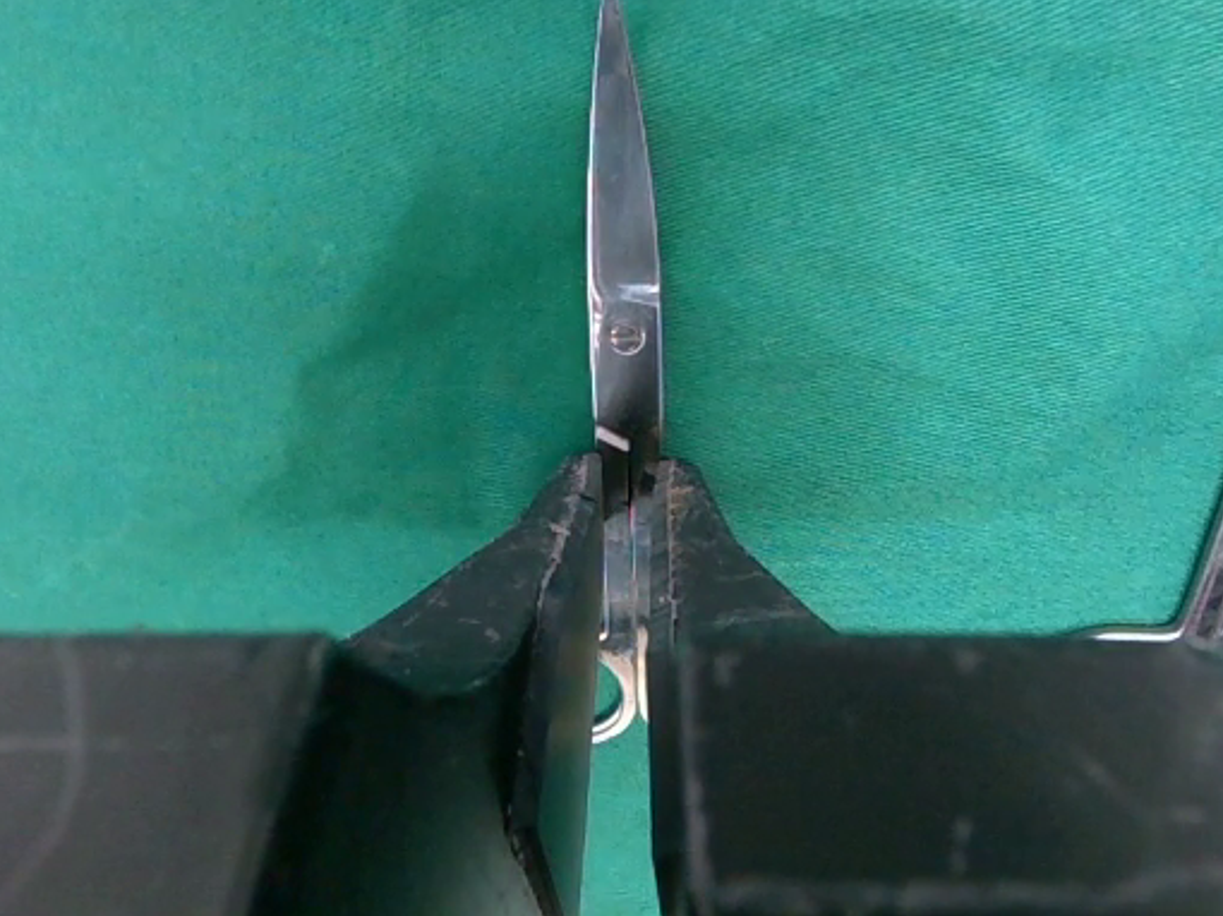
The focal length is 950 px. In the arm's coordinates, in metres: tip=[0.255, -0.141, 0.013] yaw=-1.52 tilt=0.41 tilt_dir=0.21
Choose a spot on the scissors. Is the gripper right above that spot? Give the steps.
Scissors: at (622, 274)
Spot straight below the gripper: (634, 484)
Offset right in the image ≈ 0.000 m
Offset up in the image ≈ 0.037 m
Image right, in the arm's axes = (cos(yaw), sin(yaw)) = (cos(-1.52), sin(-1.52)) = (0.051, -0.999)
Image up, in the arm's axes = (-sin(yaw), cos(yaw)) = (0.999, 0.051)
Move = offset right * image right + offset up * image up = 0.000 * (0.051, -0.999) + 0.037 * (0.999, 0.051) = (0.037, 0.002) m
Goal = tip + move = (0.255, -0.141) + (0.037, 0.002) = (0.292, -0.139) m
Distance to move = sqrt(0.037^2 + 0.002^2) = 0.037 m
Lined up (within 0.02 m)? 0.037 >= 0.02, so no
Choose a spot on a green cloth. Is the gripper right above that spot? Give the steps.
Green cloth: at (207, 152)
Spot straight below the gripper: (634, 484)
Offset right in the image ≈ -0.057 m
Offset up in the image ≈ 0.053 m
Image right, in the arm's axes = (cos(yaw), sin(yaw)) = (cos(-1.52), sin(-1.52)) = (0.051, -0.999)
Image up, in the arm's axes = (-sin(yaw), cos(yaw)) = (0.999, 0.051)
Move = offset right * image right + offset up * image up = -0.057 * (0.051, -0.999) + 0.053 * (0.999, 0.051) = (0.050, 0.060) m
Goal = tip + move = (0.255, -0.141) + (0.050, 0.060) = (0.305, -0.081) m
Distance to move = sqrt(0.050^2 + 0.060^2) = 0.078 m
Lined up (within 0.02 m)? 0.078 >= 0.02, so no
